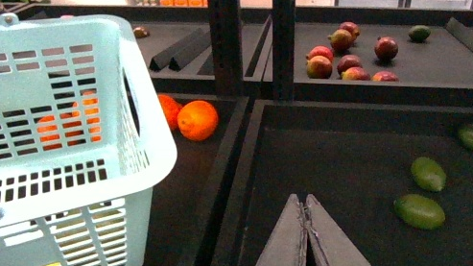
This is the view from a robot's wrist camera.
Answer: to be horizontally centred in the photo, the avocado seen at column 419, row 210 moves left.
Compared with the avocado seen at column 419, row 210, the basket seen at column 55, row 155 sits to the left in the photo.
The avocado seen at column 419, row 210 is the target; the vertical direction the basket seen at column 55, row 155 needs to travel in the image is down.
